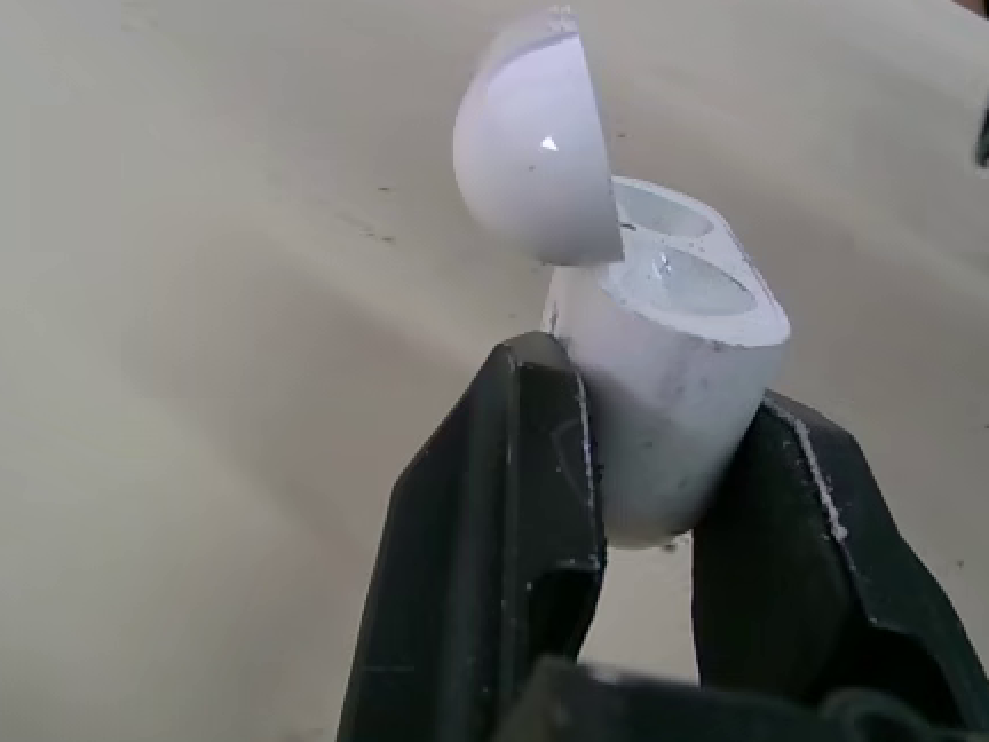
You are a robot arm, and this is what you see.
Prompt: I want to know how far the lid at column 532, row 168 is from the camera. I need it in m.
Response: 0.076

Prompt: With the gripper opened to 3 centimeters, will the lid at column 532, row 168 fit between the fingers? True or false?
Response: true

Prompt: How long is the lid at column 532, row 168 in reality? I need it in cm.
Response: 2.1

